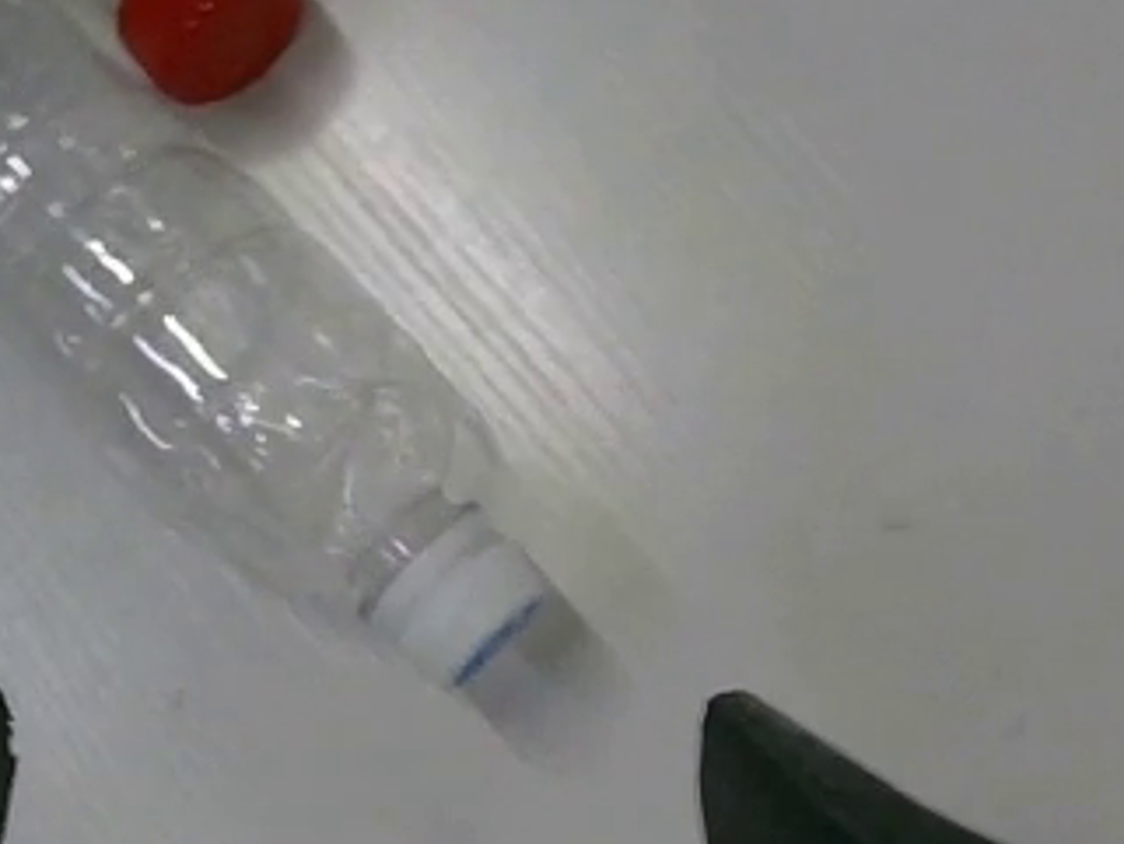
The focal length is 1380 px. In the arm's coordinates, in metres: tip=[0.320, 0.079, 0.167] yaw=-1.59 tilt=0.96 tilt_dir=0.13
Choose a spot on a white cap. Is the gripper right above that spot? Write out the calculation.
White cap: at (467, 597)
Where the gripper would land: (528, 683)
Error right in the image: about -0.005 m
Error up in the image: about 0.017 m
Image right, in the arm's axes = (cos(yaw), sin(yaw)) = (cos(-1.59), sin(-1.59)) = (-0.019, -1.000)
Image up, in the arm's axes = (-sin(yaw), cos(yaw)) = (1.000, -0.019)
Move = error right * image right + error up * image up = -0.005 * (-0.019, -1.000) + 0.017 * (1.000, -0.019) = (0.017, 0.005) m
Target = tip + move = (0.320, 0.079) + (0.017, 0.005) = (0.337, 0.084) m
Distance to move = sqrt(0.017^2 + 0.005^2) = 0.018 m
Lined up (within 0.02 m)? 0.018 < 0.02, so yes
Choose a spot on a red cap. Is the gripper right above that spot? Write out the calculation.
Red cap: at (211, 8)
Where the gripper would land: (528, 683)
Error right in the image: about -0.063 m
Error up in the image: about 0.142 m
Image right, in the arm's axes = (cos(yaw), sin(yaw)) = (cos(-1.59), sin(-1.59)) = (-0.019, -1.000)
Image up, in the arm's axes = (-sin(yaw), cos(yaw)) = (1.000, -0.019)
Move = error right * image right + error up * image up = -0.063 * (-0.019, -1.000) + 0.142 * (1.000, -0.019) = (0.143, 0.060) m
Target = tip + move = (0.320, 0.079) + (0.143, 0.060) = (0.463, 0.139) m
Distance to move = sqrt(0.143^2 + 0.060^2) = 0.155 m
Lined up (within 0.02 m)? 0.155 >= 0.02, so no
